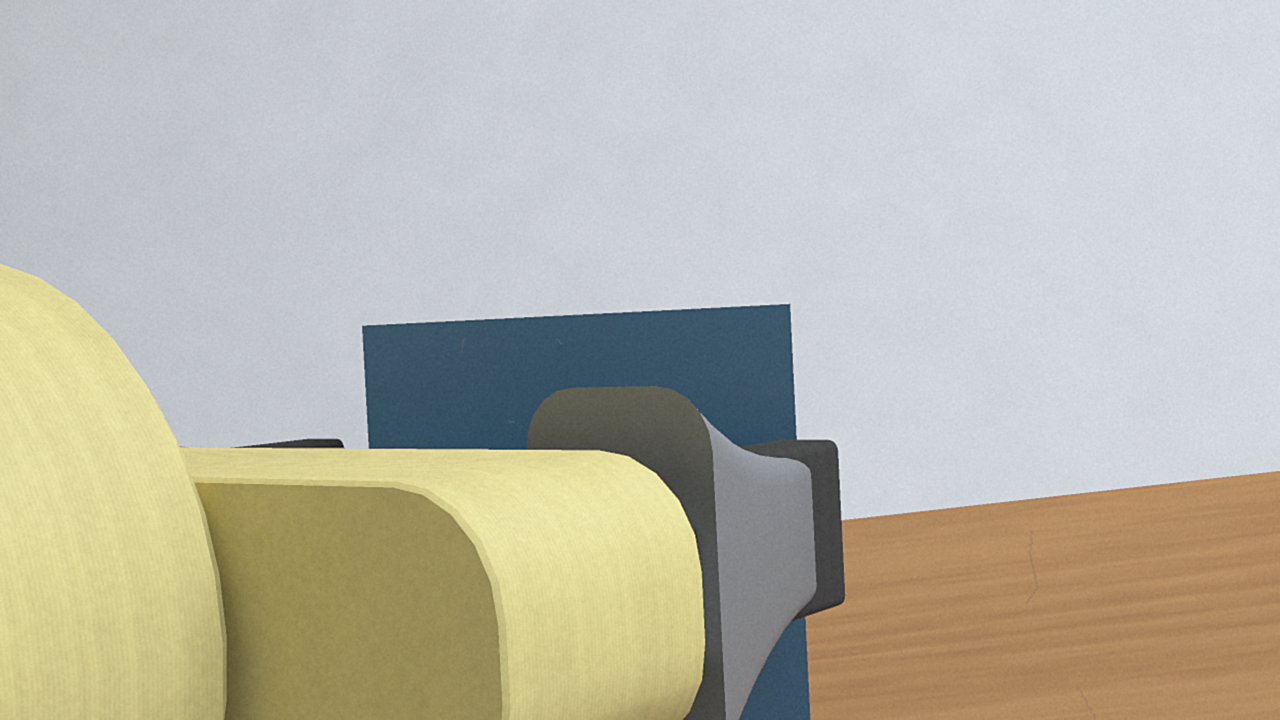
**Need the farther of the spot at pixel <770, 702> and the spot at pixel <154, 194> from the camera.**
The spot at pixel <154, 194>

**The spot at pixel <773, 655> is further than the spot at pixel <528, 479> by how much?**
2.9 in

**What depth would a depth sensor at the camera report for the spot at pixel <655, 531>?**
6.0 in

**please estimate depth for the spot at pixel <287, 445>**
10.0 in

**Estimate how far from the lens the spot at pixel <655, 121> is.**
48.6 in

**I need the actual distance from the spot at pixel <655, 531> to the spot at pixel <655, 121>, not the on-screen one.**
43.2 in

